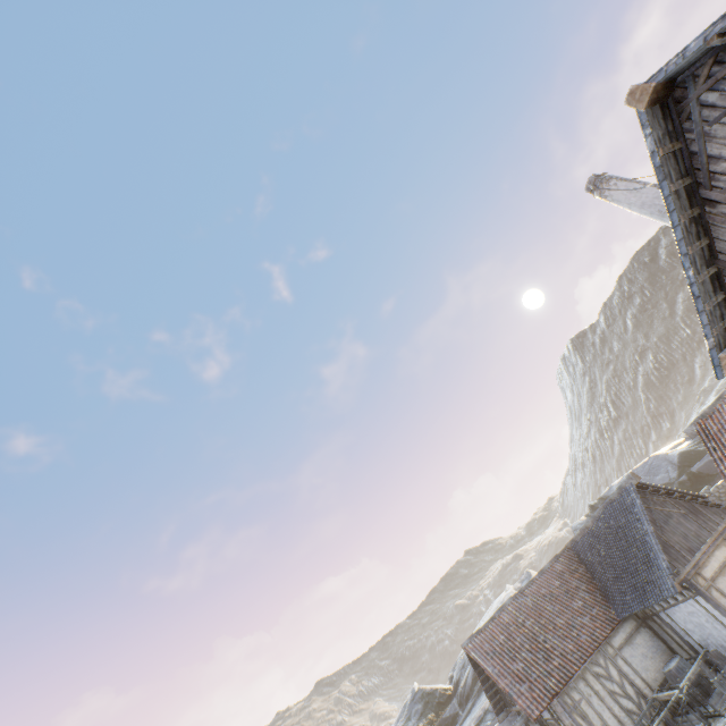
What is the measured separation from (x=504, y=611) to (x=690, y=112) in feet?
66.6

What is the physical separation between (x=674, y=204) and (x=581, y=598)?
18.1m

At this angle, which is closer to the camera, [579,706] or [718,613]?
[718,613]

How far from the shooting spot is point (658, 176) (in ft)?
18.1

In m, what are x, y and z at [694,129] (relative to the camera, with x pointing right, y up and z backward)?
(4.97, 3.49, -5.44)

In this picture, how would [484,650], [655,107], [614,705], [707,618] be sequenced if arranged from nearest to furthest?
[655,107] → [707,618] → [614,705] → [484,650]

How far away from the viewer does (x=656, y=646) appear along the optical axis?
569 inches

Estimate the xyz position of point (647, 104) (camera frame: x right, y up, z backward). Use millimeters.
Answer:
(4143, 3763, -5293)

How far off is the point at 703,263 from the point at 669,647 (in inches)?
663

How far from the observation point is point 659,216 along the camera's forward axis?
1052 centimetres

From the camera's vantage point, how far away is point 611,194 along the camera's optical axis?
11.4m

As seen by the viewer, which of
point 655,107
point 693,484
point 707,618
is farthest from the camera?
point 693,484

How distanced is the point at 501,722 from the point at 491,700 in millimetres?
996

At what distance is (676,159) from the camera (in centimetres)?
560

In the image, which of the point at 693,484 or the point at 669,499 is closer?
the point at 669,499

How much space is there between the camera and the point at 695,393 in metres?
72.1

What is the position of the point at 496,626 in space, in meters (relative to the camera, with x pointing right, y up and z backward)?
(6.31, -12.49, -17.19)

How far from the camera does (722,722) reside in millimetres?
11430

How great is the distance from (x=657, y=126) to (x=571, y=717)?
724 inches

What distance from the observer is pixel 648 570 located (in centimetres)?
1335

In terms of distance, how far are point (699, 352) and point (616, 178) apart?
8782 cm

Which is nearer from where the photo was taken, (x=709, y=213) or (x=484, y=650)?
(x=709, y=213)

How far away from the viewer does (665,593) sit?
12469 mm
